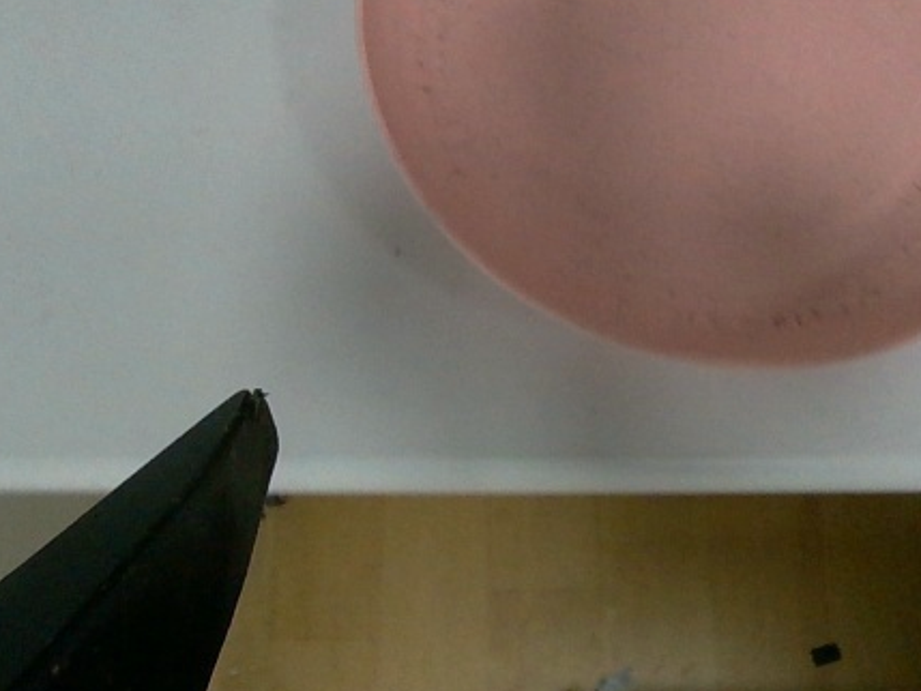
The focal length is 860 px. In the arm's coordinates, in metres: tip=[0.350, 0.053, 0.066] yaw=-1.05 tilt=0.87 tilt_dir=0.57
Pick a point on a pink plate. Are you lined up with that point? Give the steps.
Pink plate: pixel (741, 16)
Spot straight below the gripper: (573, 473)
Error right in the picture ≈ 0.054 m
Error up in the picture ≈ 0.144 m
Picture right, in the arm's axes = (cos(yaw), sin(yaw)) = (cos(-1.05), sin(-1.05)) = (0.498, -0.867)
Picture up, in the arm's axes = (-sin(yaw), cos(yaw)) = (0.867, 0.498)
Move = error right × picture right + error up × picture up = 0.054 × (0.498, -0.867) + 0.144 × (0.867, 0.498) = (0.152, 0.025) m
New position = tip + move = (0.350, 0.053) + (0.152, 0.025) = (0.502, 0.078) m
Length of the move = √(0.152² + 0.025²) = 0.154 m
Lined up (within 0.02 m)? 0.154 ≥ 0.02, so no
